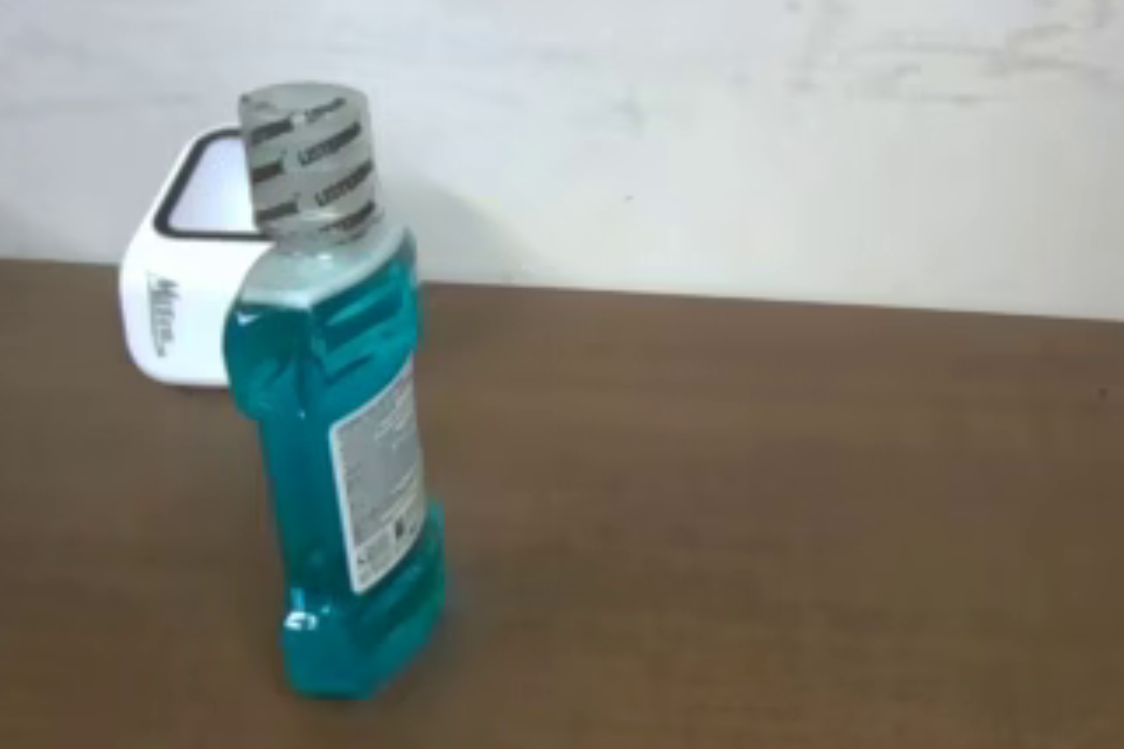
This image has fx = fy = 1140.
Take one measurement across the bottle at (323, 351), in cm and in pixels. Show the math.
True size ≈ 17.5 cm
Endpoints: (299, 87), (356, 693)
Apparent size = sqrt((356 - 299)^2 + (693 - 87)^2) = 609 px
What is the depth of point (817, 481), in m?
0.470
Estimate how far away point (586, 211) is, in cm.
61.6
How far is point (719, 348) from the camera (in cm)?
57.9
